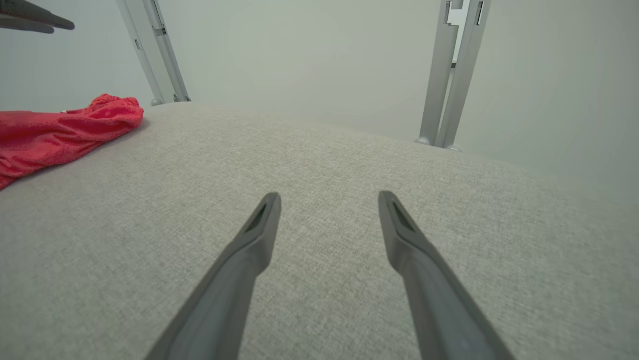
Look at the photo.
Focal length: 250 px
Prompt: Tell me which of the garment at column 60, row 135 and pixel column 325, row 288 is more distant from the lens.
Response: The garment at column 60, row 135.

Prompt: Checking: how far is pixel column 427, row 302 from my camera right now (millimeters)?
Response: 64 mm.

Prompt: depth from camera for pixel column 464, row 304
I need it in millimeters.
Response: 60 mm.

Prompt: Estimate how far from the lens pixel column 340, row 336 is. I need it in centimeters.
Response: 10.8 cm.

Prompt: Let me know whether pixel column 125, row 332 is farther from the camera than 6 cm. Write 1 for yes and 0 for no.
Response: 1

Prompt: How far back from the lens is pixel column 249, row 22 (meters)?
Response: 0.698 m.

